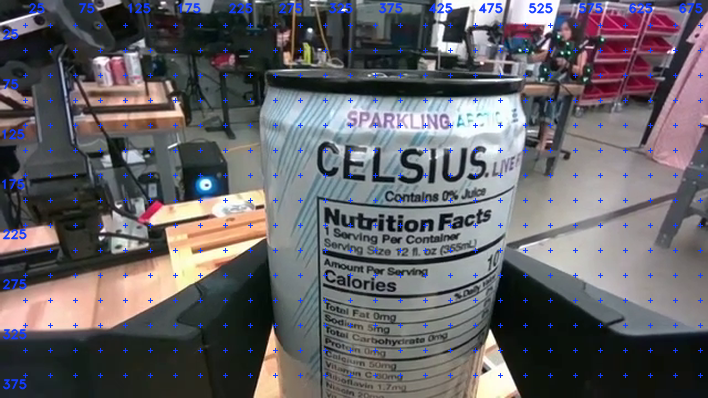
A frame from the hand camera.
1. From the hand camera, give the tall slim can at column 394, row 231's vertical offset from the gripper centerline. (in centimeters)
up by 2.6 centimetres
